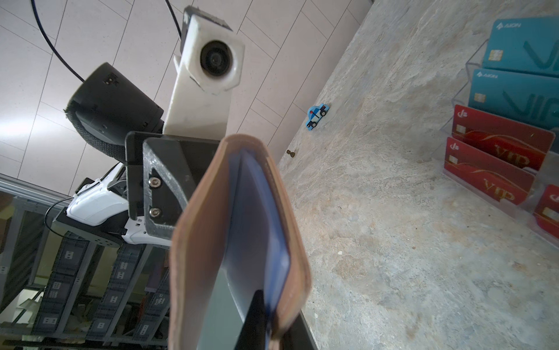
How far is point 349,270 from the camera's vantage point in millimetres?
327

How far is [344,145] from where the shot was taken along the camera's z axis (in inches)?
17.90

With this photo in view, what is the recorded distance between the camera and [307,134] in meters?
0.61

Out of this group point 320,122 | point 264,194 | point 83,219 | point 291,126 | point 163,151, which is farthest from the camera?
point 291,126

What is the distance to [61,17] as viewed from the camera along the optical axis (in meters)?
0.50

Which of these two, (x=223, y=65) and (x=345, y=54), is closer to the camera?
(x=223, y=65)

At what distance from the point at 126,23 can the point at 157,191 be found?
2.150 ft

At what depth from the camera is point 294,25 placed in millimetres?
617

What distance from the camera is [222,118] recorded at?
169 millimetres

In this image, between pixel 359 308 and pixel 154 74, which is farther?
pixel 154 74

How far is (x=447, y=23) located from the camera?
354 millimetres

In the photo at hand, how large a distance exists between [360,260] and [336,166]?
0.20 metres

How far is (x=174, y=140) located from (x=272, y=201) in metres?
0.09

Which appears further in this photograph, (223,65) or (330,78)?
(330,78)

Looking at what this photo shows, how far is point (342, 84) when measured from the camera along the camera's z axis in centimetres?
55.8

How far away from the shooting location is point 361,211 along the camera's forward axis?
1.153ft

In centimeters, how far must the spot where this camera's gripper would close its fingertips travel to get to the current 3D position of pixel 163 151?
10.2

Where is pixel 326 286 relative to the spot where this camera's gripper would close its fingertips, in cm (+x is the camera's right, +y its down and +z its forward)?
(10.3, 11.3, 25.6)

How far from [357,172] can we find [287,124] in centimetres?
40.4

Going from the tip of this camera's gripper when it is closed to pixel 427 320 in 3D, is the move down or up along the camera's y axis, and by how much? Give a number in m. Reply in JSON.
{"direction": "down", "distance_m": 0.091}

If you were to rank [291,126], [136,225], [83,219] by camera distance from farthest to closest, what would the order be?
[291,126], [136,225], [83,219]

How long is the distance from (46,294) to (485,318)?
292.9 centimetres

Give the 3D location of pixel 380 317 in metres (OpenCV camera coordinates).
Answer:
(0.150, 0.162, 0.263)

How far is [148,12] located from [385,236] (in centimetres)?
76.0

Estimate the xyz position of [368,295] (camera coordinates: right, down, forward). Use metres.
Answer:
(0.145, 0.146, 0.287)

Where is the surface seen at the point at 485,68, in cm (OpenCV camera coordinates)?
(20.9, -11.0, 19.0)

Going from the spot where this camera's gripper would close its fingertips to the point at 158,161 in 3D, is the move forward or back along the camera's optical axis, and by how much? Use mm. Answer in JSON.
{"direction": "forward", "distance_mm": 25}
